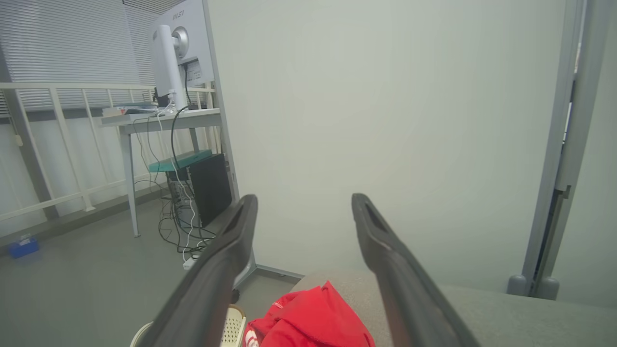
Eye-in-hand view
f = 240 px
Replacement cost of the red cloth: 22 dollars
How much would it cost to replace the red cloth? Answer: 22 dollars
Looking at this photo, what's the depth of the spot at 257,126? (in m) Answer: about 0.855 m
What's nearer the camera in this picture, the garment at 313,318 or the spot at 137,21? Answer: the garment at 313,318
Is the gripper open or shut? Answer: The gripper is open, with a gap between its two fingers.
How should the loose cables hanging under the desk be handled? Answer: Untangle them gently and avoid pulling on them, since they may be attached to equipment.
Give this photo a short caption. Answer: Gripper above red cloth, near an office partition
